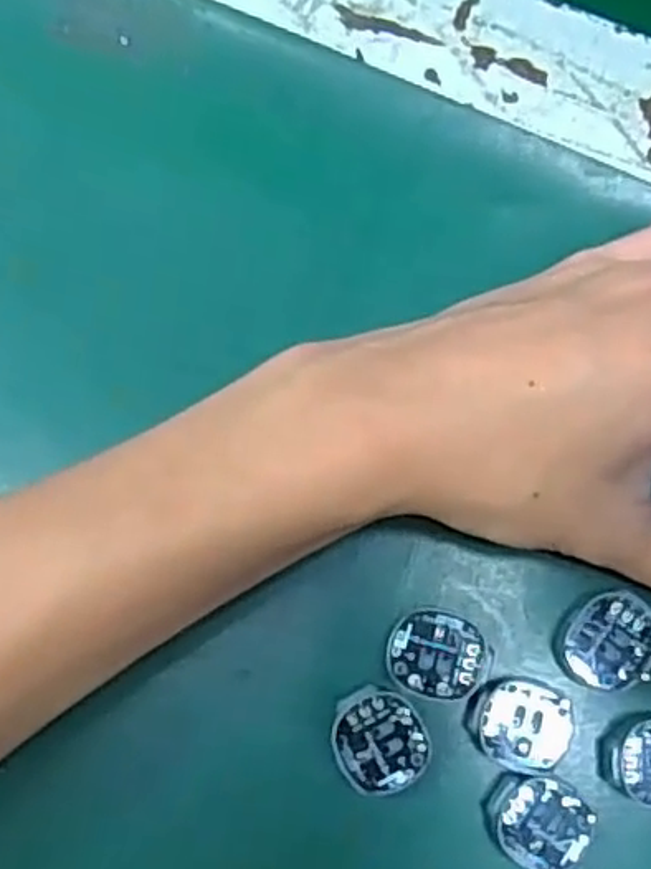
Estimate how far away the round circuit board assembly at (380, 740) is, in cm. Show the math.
Endpoints: (378, 687), (378, 796)
Physical span ≈ 3.0 cm
Span in pixels = 796 − 687 = 109 px
Focal length ≈ 960 px
Depth = focal length × physical span / span in pixels = 960 × 3.0 / 109 = 26.4 cm
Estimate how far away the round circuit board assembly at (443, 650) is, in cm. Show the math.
Endpoints: (385, 655), (489, 655)
Physical span ≈ 2.9 cm
Span in pixels = 489 − 385 = 104 px
Depth = focal length × physical span / span in pixels = 960 × 2.9 / 104 = 26.8 cm
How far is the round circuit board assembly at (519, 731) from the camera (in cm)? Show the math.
Endpoints: (466, 724), (574, 724)
Physical span ≈ 3.0 cm
Span in pixels = 574 − 466 = 108 px
Depth = focal length × physical span / span in pixels = 960 × 3.0 / 108 = 26.7 cm
